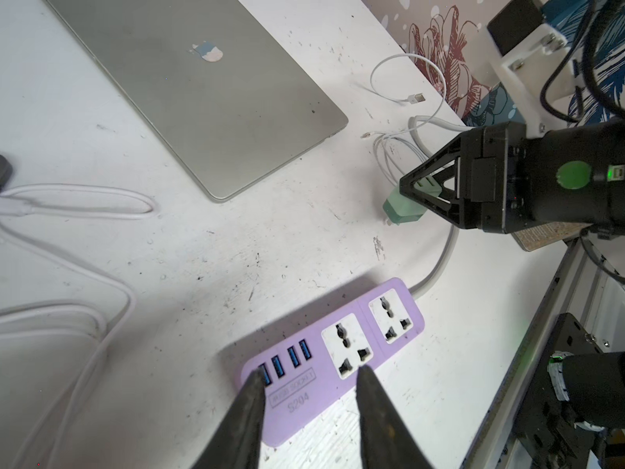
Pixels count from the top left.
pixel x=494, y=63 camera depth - 18.6 cm
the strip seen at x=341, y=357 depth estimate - 19.3 cm
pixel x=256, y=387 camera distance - 8.3 cm
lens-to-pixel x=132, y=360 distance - 16.9 cm
